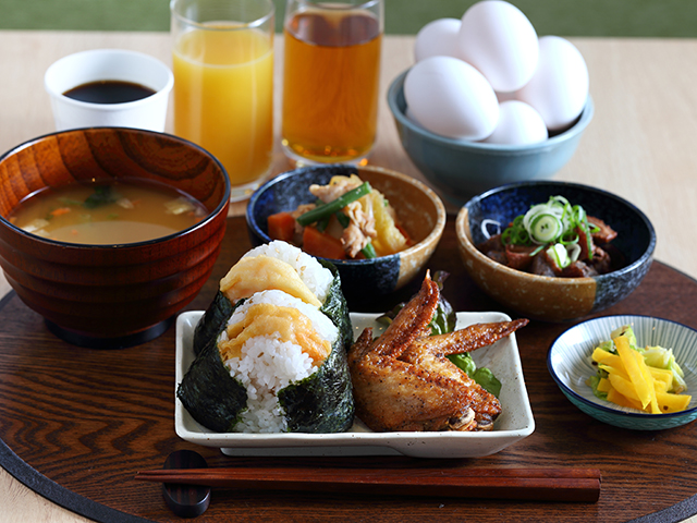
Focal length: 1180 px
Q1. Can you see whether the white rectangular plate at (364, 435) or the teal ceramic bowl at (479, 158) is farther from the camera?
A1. the teal ceramic bowl

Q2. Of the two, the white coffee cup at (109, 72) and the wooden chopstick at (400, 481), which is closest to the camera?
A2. the wooden chopstick

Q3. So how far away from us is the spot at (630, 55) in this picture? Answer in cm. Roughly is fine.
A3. 105 centimeters

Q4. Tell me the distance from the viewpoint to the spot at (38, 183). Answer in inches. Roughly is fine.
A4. 26 inches

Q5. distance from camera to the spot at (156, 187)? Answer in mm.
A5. 686 millimeters

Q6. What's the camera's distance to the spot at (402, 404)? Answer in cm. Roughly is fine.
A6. 58 centimeters

